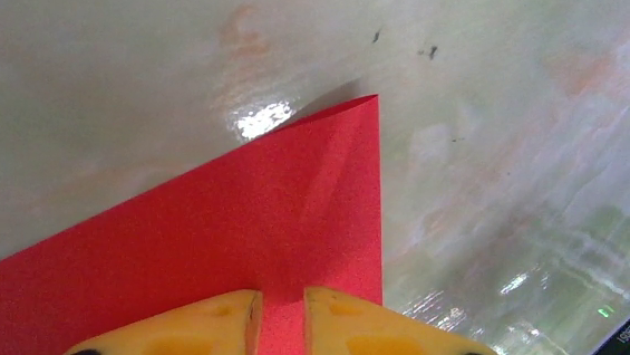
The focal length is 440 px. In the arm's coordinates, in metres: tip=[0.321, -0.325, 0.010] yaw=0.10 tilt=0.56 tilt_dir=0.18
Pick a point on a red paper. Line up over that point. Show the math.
Red paper: pixel (277, 218)
Where the gripper would land: (278, 279)
Gap right in the picture ≈ -0.002 m
Gap up in the picture ≈ 0.019 m
Picture right, in the arm's axes = (cos(yaw), sin(yaw)) = (cos(0.10), sin(0.10)) = (0.995, 0.100)
Picture up, in the arm's axes = (-sin(yaw), cos(yaw)) = (-0.100, 0.995)
Move = gap right × picture right + gap up × picture up = -0.002 × (0.995, 0.100) + 0.019 × (-0.100, 0.995) = (-0.004, 0.019) m
Target = tip + move = (0.321, -0.325) + (-0.004, 0.019) = (0.317, -0.306) m
Distance to move = √((-0.004)² + 0.019²) = 0.019 m
Already lined up (within 0.02 m)? 0.019 < 0.02, so yes
